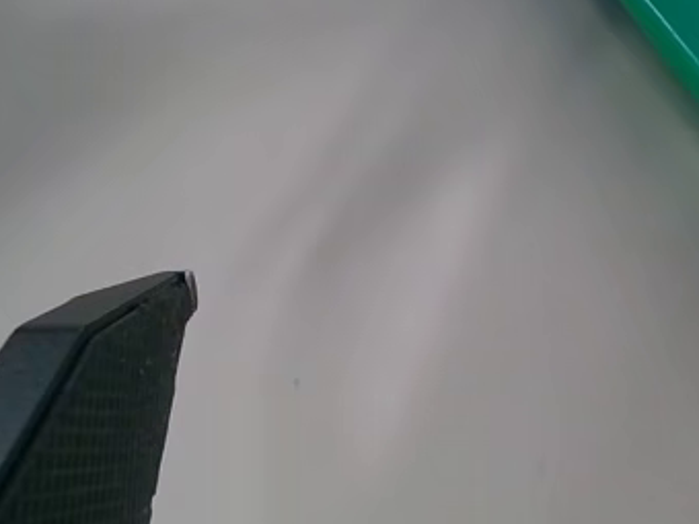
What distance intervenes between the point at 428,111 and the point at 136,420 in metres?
0.162

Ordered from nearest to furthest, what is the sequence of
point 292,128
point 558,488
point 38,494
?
point 38,494 < point 558,488 < point 292,128

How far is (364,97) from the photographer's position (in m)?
0.234

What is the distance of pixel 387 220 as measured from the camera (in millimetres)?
210

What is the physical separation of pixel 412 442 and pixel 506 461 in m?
0.021

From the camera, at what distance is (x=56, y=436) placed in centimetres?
6.9

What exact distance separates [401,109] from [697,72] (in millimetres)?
84

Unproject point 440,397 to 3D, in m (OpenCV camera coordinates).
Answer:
(0.021, 0.031, 0.184)

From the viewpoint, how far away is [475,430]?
7.03 inches

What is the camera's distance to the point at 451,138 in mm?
224

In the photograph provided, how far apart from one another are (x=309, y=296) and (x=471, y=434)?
0.169ft

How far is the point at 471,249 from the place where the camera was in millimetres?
205

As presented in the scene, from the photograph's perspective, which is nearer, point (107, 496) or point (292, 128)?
point (107, 496)

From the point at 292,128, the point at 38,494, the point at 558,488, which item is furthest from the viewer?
the point at 292,128

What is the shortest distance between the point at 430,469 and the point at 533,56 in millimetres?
130

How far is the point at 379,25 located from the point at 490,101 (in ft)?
0.150

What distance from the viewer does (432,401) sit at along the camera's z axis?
183 millimetres

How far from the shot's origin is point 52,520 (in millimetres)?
69

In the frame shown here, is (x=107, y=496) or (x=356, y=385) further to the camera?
(x=356, y=385)

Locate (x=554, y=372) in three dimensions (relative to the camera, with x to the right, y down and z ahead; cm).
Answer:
(4.7, 2.5, 18.4)

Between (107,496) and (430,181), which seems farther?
(430,181)

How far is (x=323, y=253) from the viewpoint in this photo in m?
0.206

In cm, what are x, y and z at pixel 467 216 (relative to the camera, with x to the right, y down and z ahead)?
(3.1, -1.2, 21.0)
